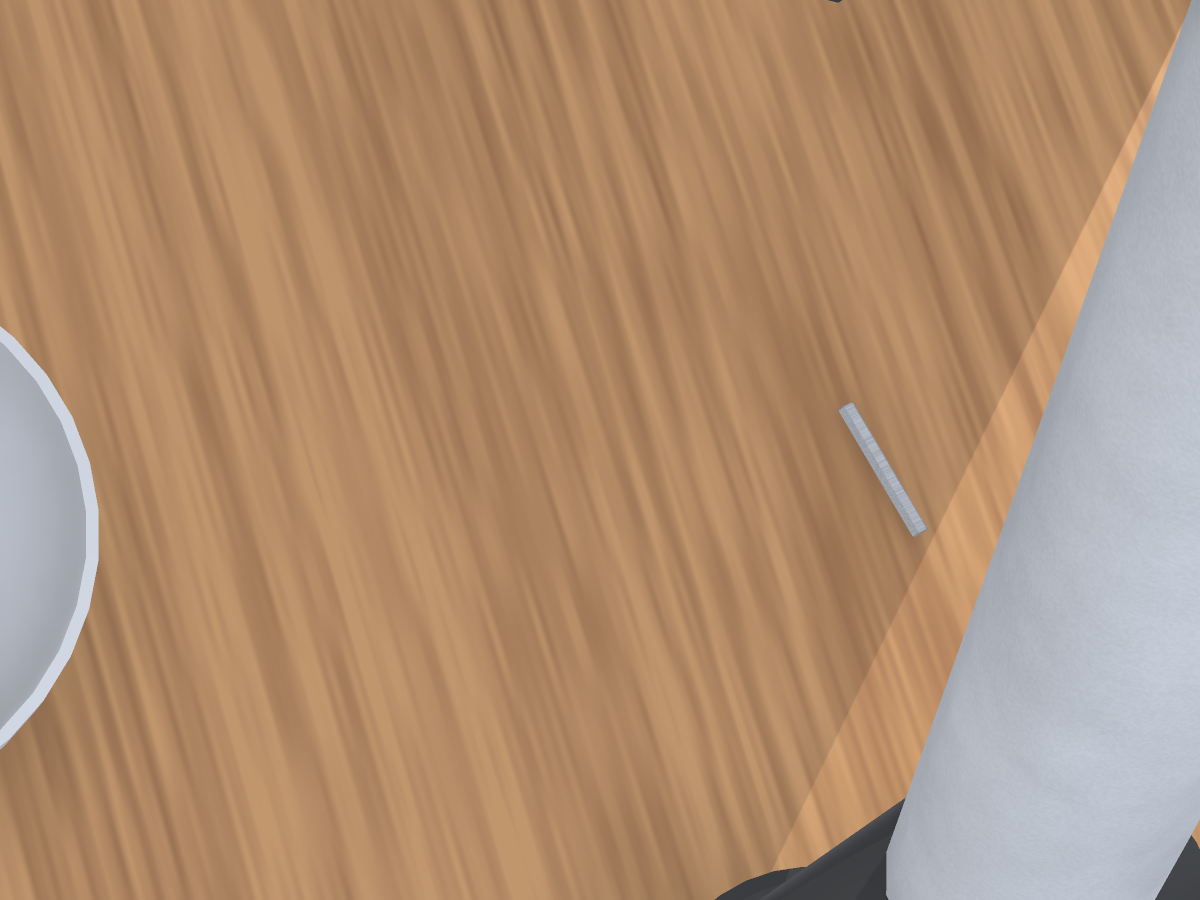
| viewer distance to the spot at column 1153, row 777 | 54.4 cm |
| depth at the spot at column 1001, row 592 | 53.3 cm |
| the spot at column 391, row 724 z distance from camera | 84.4 cm |
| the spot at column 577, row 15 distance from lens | 92.0 cm |
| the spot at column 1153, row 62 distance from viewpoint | 95.0 cm |
